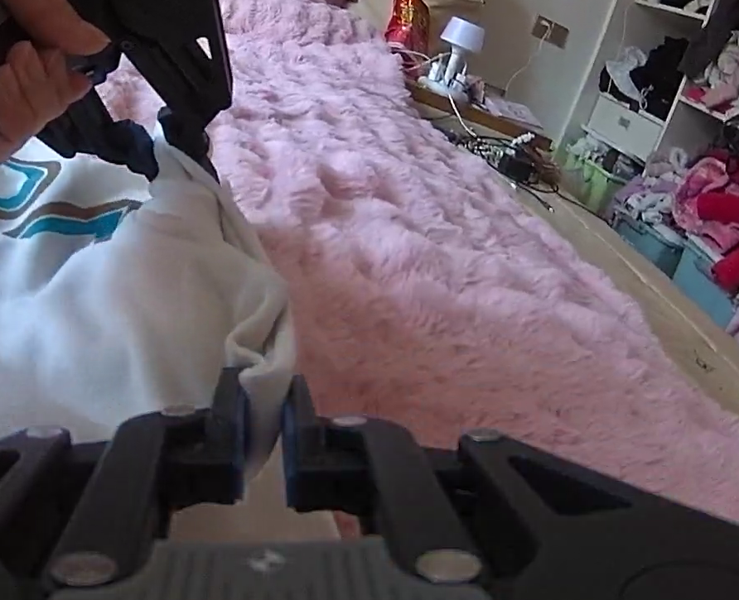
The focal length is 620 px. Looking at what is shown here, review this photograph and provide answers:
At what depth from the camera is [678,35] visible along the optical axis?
2.311m

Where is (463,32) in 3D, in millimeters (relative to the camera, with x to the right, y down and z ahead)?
(249, -648, 1419)

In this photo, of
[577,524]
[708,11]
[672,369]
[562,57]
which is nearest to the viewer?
[577,524]

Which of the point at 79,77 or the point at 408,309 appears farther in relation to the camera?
the point at 408,309

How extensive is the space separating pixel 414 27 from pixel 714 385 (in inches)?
57.49

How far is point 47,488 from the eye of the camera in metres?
0.072

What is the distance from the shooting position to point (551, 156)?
1449 millimetres

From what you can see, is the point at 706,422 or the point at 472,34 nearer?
the point at 706,422

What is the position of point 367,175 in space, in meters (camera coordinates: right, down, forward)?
(-0.001, -0.117, 0.578)

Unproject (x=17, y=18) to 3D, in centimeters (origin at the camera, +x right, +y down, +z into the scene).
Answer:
(-12.2, -9.9, 17.7)

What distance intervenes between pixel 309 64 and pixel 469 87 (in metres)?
0.507

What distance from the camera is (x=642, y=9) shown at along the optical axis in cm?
233.2

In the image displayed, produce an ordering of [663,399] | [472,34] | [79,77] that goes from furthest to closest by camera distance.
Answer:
[472,34], [663,399], [79,77]

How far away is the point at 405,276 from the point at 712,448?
0.767ft

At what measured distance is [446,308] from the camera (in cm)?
40.0

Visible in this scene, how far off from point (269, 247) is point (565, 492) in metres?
0.321

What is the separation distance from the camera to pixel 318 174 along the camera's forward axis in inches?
20.62

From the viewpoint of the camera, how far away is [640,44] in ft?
7.894

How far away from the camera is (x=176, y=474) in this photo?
87mm

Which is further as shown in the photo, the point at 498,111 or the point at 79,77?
the point at 498,111

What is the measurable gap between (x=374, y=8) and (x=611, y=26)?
3.914ft

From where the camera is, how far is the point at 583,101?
2528 mm

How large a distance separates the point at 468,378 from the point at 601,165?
234.6 cm
